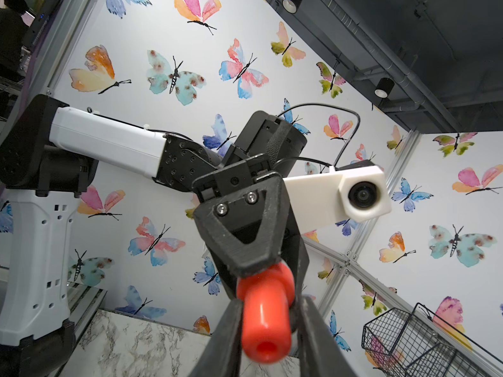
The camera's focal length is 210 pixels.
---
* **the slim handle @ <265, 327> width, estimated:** 0.017 m
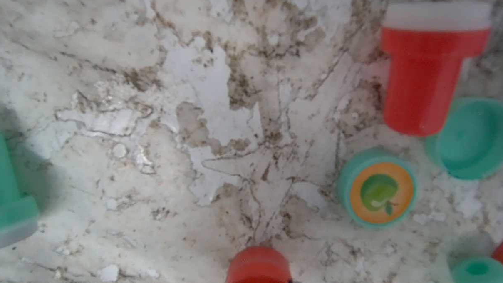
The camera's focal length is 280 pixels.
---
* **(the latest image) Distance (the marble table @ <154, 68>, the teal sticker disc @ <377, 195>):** 0.087 m
